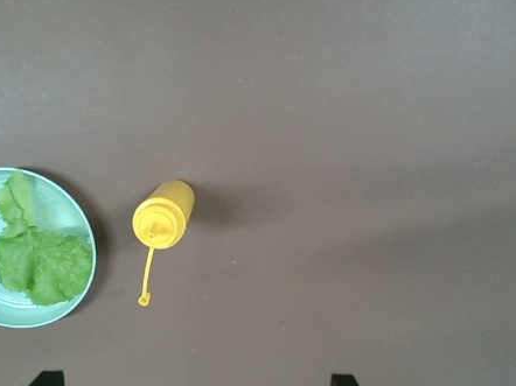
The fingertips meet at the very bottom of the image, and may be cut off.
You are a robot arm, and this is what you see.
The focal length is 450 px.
What's the spacing between the jaw tips and the leaf at (36,260)? (in meters)

0.443

